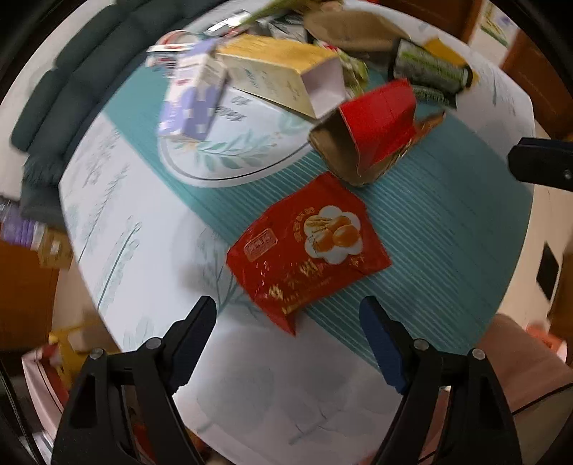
- Can the hand, opened 0.06 meters, get around the red snack bag at (x=313, y=243)? Yes or no?
- no
